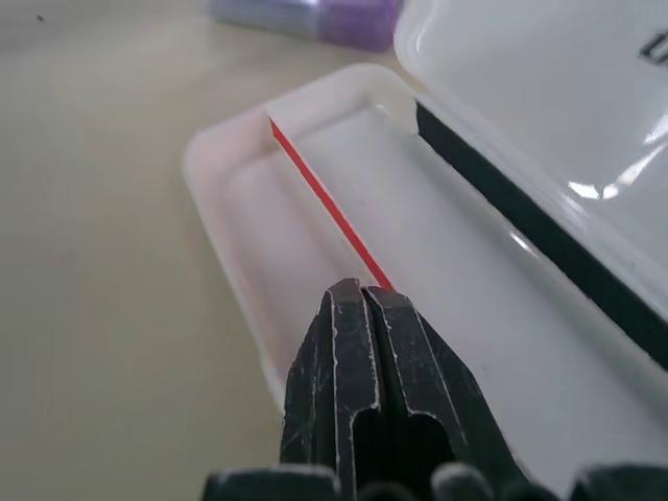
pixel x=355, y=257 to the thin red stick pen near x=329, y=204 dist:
21 mm
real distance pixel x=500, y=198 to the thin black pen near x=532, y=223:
12 mm
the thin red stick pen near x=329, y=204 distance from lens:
136 mm
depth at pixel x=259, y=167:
153 mm
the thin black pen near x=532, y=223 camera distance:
115 mm
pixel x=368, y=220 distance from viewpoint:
130 mm
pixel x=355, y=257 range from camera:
127 mm
